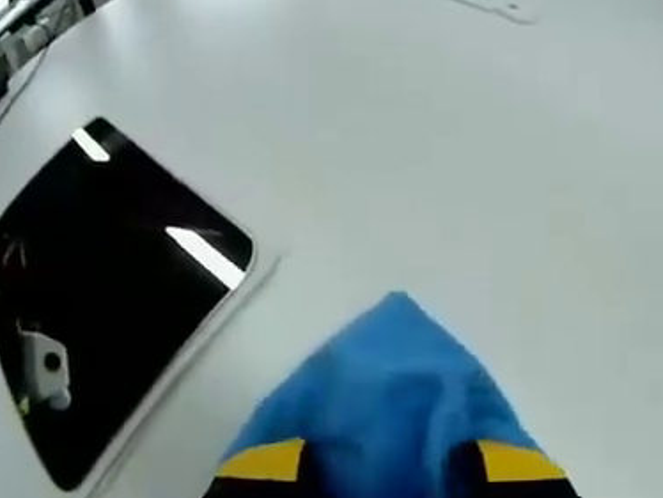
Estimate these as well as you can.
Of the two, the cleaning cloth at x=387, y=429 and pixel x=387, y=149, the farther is pixel x=387, y=149.
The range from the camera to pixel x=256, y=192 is 7.5 inches.
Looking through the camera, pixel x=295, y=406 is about 4.7 inches away.
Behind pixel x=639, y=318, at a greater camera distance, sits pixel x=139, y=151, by 3.5 inches.
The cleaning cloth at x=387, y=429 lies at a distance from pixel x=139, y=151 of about 8.7 inches.
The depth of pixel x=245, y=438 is 4.7 inches.
